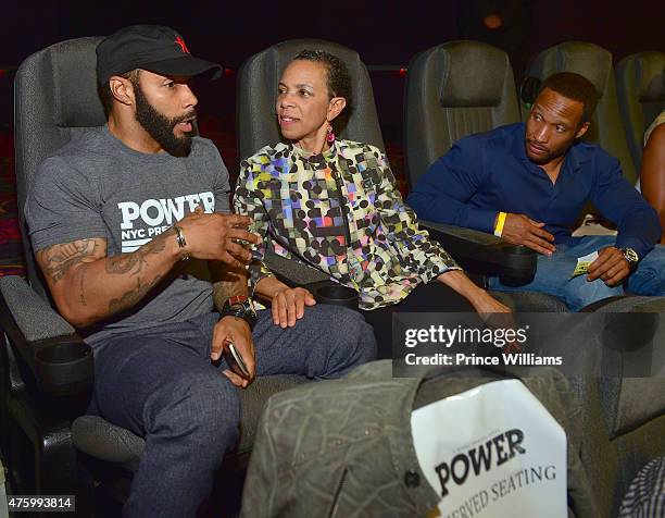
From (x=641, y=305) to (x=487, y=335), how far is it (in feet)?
1.20

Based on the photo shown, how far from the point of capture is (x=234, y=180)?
5051 millimetres

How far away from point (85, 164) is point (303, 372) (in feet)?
2.16

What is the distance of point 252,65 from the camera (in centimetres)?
230

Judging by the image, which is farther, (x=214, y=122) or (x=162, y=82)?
(x=214, y=122)

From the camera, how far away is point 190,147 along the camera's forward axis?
1.96 m

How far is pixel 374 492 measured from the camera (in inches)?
32.2

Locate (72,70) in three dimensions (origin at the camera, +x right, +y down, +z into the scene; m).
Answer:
(-0.62, -0.45, 1.91)

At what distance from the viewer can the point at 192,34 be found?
328 inches

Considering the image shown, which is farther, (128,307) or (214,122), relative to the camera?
(214,122)

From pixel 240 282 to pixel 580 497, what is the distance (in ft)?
3.67

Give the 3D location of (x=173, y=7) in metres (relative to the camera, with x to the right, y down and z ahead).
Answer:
(-1.61, -2.55, 8.16)

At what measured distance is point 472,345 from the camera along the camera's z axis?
1210mm

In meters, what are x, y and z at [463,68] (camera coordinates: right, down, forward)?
(0.45, -0.65, 2.75)

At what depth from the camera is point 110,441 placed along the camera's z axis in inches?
61.1

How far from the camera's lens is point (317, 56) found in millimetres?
2219

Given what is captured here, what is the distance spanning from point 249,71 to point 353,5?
609 centimetres

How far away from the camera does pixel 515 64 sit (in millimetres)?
5273

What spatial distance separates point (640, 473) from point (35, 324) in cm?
112

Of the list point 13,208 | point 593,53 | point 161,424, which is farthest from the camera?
point 13,208

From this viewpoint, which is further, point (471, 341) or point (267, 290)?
point (267, 290)

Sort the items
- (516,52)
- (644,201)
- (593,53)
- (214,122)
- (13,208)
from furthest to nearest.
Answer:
1. (214,122)
2. (516,52)
3. (13,208)
4. (593,53)
5. (644,201)

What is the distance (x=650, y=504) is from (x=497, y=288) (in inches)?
55.6
